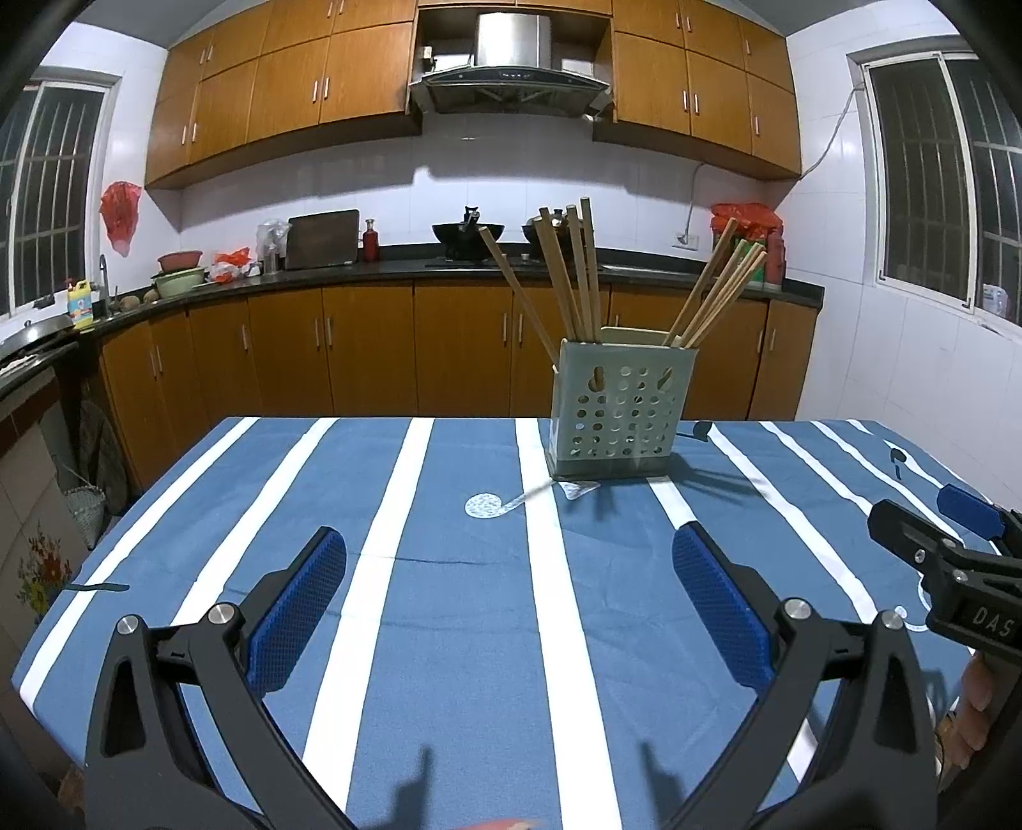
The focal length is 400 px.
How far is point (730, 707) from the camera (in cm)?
15.6
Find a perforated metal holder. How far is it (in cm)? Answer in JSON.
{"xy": [619, 390], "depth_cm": 35.1}
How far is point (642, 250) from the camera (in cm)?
190.0
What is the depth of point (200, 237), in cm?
166.4
